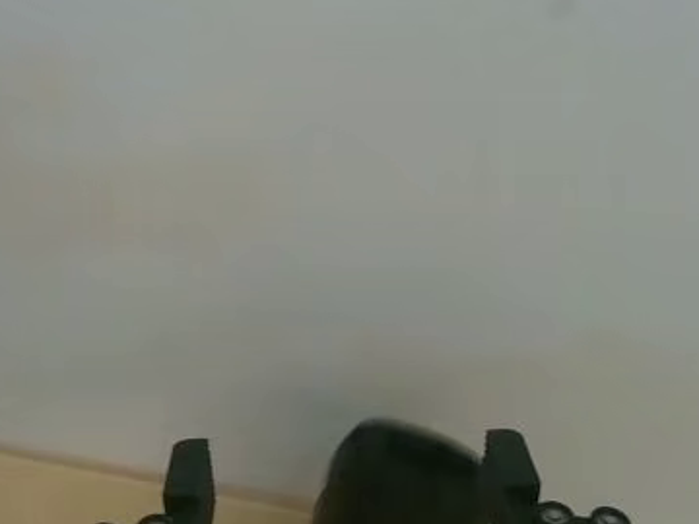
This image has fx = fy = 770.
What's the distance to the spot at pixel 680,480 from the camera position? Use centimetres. Somewhere near 28.5 centimetres.
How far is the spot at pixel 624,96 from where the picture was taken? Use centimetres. It's 20.8 centimetres away.
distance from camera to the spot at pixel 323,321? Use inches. It's 10.1 inches away.
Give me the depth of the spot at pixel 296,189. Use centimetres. Its depth is about 23.0 centimetres.
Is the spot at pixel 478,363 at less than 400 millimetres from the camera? yes
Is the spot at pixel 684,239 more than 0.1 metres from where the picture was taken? yes
